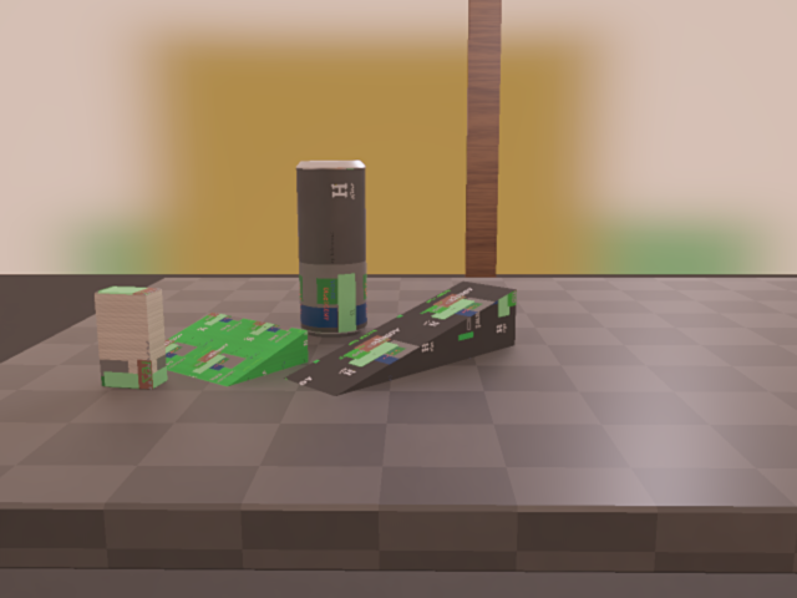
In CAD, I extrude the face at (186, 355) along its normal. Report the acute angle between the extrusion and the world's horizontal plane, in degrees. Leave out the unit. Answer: 73
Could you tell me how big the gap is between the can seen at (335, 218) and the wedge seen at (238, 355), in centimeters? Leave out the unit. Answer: 5.2
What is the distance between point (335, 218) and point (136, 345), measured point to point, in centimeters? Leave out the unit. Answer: 18.1
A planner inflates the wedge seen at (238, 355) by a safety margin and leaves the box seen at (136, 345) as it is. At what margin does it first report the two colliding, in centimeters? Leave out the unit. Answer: 1.6
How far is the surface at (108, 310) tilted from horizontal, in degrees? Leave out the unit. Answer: 90
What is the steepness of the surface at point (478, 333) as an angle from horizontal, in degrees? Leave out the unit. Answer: 90
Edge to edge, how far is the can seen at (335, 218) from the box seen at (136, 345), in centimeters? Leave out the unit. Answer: 13.9
